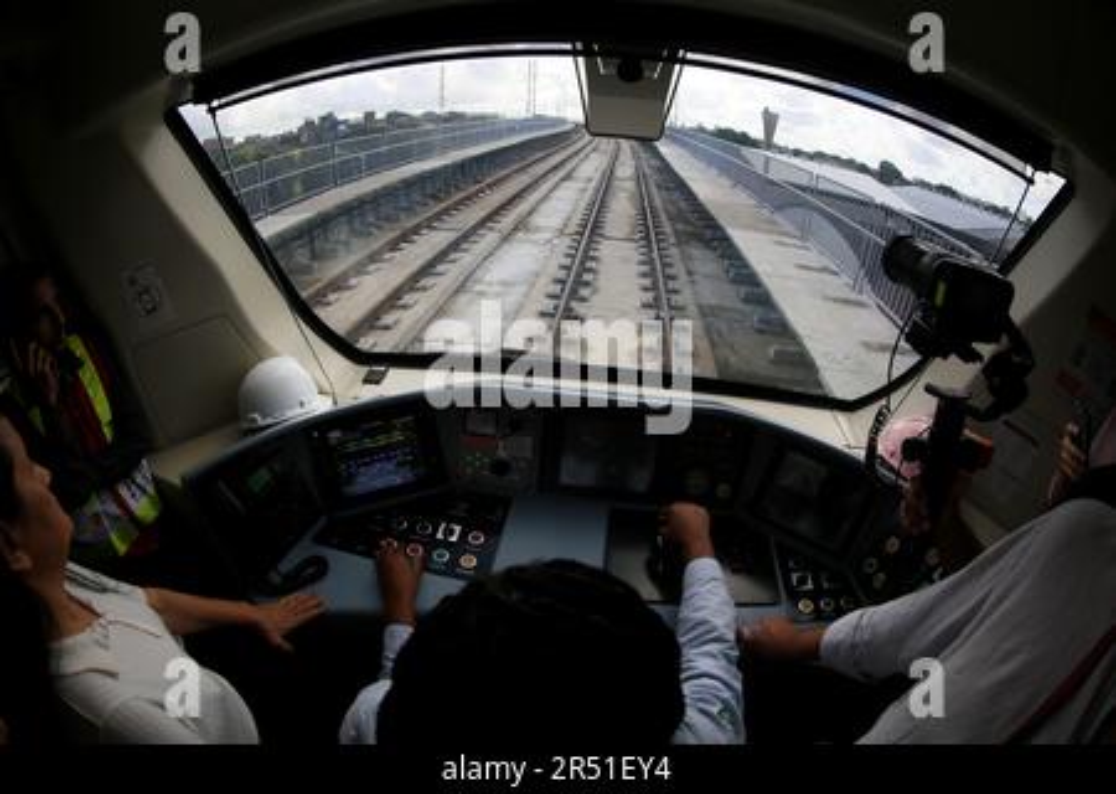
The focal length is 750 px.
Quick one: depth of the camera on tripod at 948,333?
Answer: About 56in.
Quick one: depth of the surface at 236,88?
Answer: About 72in.
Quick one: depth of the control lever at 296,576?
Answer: About 75in.
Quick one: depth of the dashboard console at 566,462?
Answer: About 85in.
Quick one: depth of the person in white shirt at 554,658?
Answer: About 35in.
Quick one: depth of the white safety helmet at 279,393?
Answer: About 85in.
